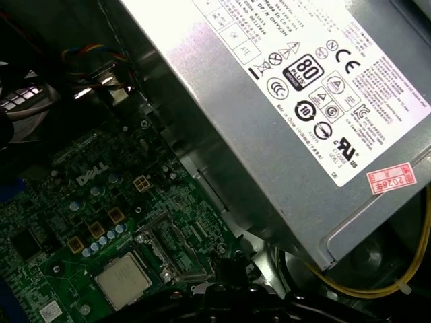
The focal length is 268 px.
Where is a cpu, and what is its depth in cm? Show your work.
Location: (122, 280)
Edge pixels: (104, 294), (142, 268)
Apparent span = sqrt((142 - 104)^2 + (294 - 268)^2) = 46 px
Actual span ≈ 3.3 cm
Distance = focal length * actual span / apparent span = 268 * 3.3 / 46 = 19.2 cm
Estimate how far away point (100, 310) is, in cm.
19.9
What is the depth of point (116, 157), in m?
0.219
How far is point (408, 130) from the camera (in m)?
0.085
